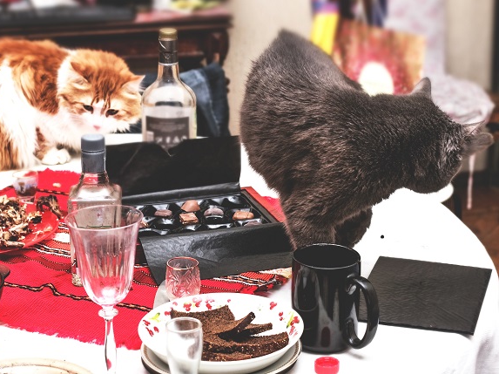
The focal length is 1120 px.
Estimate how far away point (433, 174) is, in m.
1.40
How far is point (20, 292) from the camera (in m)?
1.44
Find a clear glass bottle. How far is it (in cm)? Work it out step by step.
Position in the image: (91, 185)
Opposite edges: (77, 284), (98, 134)
Size in the image = √((98 − 77)² + (284 − 134)²) = 151 px
True size ≈ 20.0 cm
Distance from the camera = focal length × true size ÷ size in the image = 1120 × 20.0 ÷ 151 = 148.3 cm
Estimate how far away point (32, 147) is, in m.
1.97
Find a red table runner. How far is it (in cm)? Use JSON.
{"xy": [70, 302], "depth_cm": 141.5}
